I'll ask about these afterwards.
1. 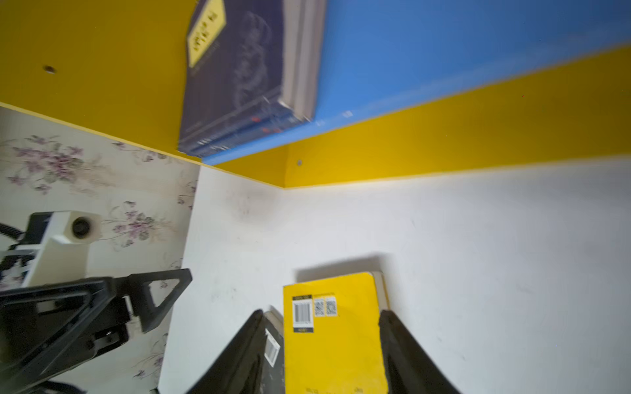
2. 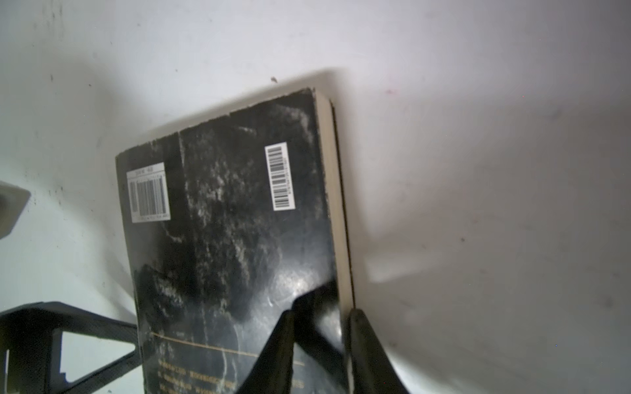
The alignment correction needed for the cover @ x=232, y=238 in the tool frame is 3.7 cm to the left and 2.8 cm up.
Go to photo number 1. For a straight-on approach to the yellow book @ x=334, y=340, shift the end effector 1.8 cm to the right and 15.8 cm down.
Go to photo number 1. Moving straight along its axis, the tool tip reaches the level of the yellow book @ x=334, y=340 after 8.9 cm.
